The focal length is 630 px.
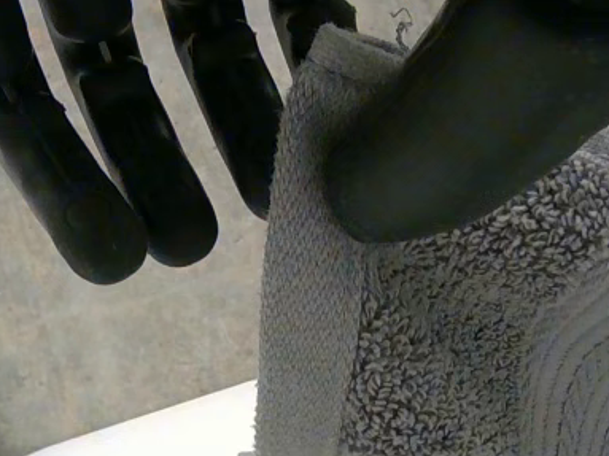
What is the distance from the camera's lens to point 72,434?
63.5 cm

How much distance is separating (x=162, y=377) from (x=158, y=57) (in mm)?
337

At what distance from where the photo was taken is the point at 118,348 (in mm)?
648

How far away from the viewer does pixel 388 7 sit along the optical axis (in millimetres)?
694

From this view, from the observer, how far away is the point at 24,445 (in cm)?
62.8

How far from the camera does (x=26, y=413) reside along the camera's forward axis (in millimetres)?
632

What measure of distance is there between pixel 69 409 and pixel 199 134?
323 millimetres

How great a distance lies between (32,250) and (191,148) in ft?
0.647

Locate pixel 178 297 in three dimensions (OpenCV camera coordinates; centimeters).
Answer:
(-13.4, 7.5, 65.8)

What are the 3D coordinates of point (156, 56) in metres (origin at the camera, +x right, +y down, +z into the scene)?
(-0.154, -0.178, 0.657)

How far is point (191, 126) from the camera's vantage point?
0.662 metres

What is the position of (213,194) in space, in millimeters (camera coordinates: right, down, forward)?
(-97, -35, 665)

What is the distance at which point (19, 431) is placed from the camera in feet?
2.066

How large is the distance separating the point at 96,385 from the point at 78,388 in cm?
1.9

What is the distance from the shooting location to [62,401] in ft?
2.094

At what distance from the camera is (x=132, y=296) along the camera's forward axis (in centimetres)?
65.1
